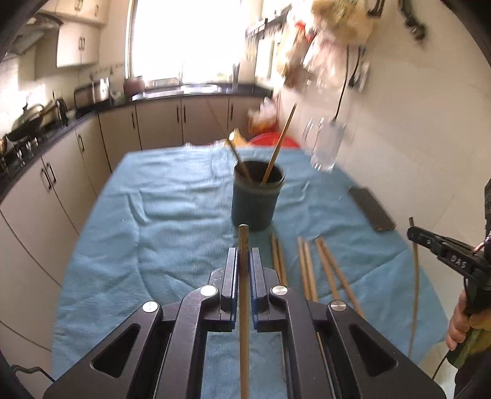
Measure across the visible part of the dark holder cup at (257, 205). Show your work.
Real span ≈ 12.1 cm
Edge pixels: (256, 230), (259, 161)
Span in the image = √((259 - 256)² + (230 - 161)²) = 69 px
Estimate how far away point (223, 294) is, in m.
0.080
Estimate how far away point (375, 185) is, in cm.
54.7
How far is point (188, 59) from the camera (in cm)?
127.7
